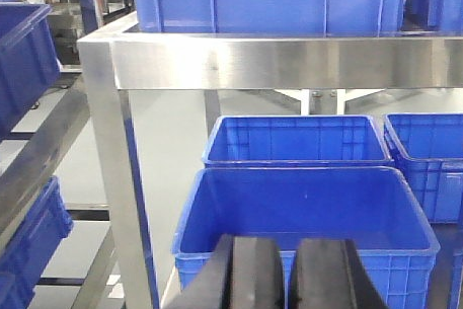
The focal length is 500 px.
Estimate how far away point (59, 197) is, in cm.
132.1
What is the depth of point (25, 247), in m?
1.168
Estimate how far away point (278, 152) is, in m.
1.420
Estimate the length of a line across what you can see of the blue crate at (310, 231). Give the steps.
True span ~ 44.1 cm
Endpoints: (185, 206), (434, 257)
Span in the image = sqrt((434 - 185)**2 + (257 - 206)**2) = 254 px
